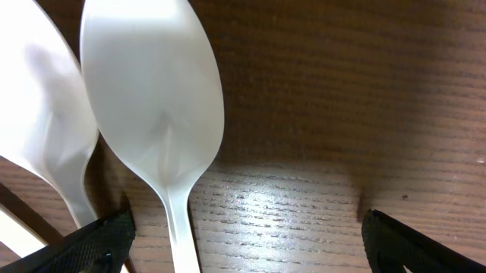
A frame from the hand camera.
(1) Is the spoon at <149, 65> leftward or rightward of the gripper?
Solution: Left
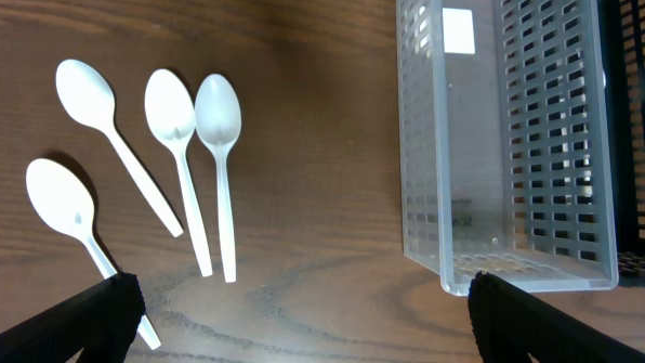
(2) Is the spoon at <58, 195> leftward or rightward of the gripper?
Solution: Left
